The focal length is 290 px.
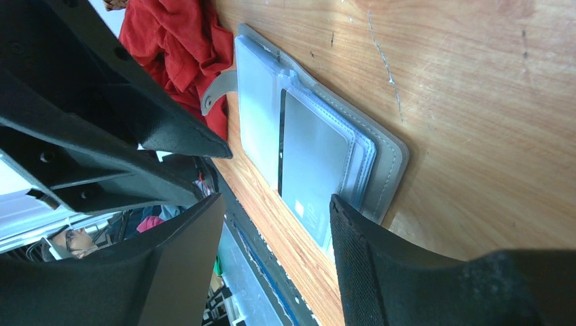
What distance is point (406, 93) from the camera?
0.342 ft

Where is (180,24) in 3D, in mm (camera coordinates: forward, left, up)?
(258, 93, 122)

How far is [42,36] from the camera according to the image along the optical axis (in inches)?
5.76

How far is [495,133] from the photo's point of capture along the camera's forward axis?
0.082 metres

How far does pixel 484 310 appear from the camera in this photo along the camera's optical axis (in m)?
0.037

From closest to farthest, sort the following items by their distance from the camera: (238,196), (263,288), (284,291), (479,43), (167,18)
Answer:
1. (479,43)
2. (167,18)
3. (284,291)
4. (238,196)
5. (263,288)

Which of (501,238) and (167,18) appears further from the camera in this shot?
(167,18)

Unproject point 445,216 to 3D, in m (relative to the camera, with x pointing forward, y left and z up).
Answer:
(0.106, -0.058, -0.020)

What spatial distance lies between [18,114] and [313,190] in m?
0.141

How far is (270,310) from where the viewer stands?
1.394ft

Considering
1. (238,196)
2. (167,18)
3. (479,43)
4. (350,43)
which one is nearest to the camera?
(479,43)

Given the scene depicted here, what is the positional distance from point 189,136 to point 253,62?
0.200ft

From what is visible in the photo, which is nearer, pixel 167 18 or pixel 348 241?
pixel 348 241

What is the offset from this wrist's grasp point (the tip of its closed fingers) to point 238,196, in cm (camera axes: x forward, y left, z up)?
(24.2, 5.6, -2.8)

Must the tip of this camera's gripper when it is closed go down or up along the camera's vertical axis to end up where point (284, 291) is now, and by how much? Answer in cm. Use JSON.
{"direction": "down", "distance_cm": 13.2}

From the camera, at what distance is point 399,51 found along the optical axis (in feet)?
0.332

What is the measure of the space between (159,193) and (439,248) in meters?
0.134

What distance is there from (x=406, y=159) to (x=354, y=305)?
0.055 meters

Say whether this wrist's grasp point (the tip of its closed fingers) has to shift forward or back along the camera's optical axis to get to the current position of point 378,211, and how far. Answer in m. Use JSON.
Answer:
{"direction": "back", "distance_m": 0.018}

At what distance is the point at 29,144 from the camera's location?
0.460ft

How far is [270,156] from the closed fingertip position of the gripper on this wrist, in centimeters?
6.1

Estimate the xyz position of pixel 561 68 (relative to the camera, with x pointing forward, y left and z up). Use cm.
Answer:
(6.5, -6.2, 2.1)

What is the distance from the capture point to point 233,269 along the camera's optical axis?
64.1 centimetres

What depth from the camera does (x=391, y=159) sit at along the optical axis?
0.370ft

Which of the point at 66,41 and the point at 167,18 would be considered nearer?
the point at 66,41

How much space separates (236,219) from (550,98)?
42.4 centimetres

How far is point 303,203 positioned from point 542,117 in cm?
12.8
